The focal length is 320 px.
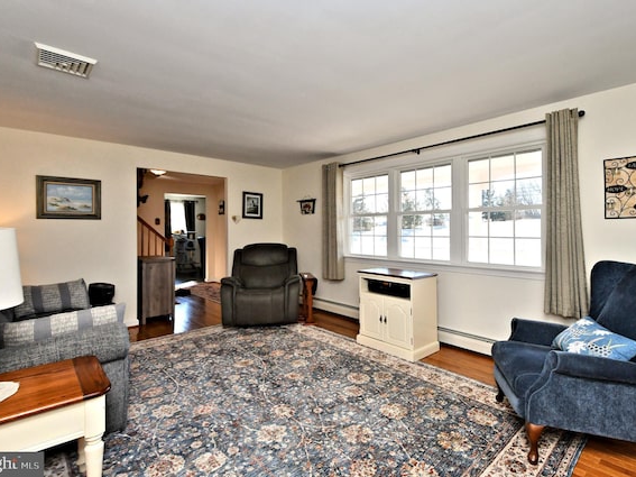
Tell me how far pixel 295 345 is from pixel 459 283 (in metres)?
1.93

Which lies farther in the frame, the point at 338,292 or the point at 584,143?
the point at 338,292

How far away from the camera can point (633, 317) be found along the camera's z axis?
182 centimetres

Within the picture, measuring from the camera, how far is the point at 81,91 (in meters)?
2.65

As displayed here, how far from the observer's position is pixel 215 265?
8.05m

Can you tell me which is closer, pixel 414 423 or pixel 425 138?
pixel 414 423

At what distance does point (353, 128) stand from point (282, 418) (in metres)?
2.90

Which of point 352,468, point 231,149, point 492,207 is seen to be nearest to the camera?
point 352,468

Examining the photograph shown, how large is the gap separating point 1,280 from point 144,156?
370 cm

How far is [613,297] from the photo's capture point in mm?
2038

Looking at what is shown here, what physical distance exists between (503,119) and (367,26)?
2084 mm

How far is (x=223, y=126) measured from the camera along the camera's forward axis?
354 centimetres

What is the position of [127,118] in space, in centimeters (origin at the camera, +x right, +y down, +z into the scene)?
(-191, -120, 329)

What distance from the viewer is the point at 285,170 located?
5961 millimetres

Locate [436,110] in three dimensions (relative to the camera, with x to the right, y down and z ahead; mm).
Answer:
(1126, -1208, 3032)

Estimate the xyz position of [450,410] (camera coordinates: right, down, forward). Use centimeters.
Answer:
(92, 119, 222)

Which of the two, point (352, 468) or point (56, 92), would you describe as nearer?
point (352, 468)

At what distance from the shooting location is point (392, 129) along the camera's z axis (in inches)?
143

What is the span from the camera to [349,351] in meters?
3.34

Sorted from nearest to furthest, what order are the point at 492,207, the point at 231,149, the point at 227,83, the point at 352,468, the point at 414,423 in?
1. the point at 352,468
2. the point at 414,423
3. the point at 227,83
4. the point at 492,207
5. the point at 231,149

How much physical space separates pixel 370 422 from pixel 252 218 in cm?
417

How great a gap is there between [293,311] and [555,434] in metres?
2.91

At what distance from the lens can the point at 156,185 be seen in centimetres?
709
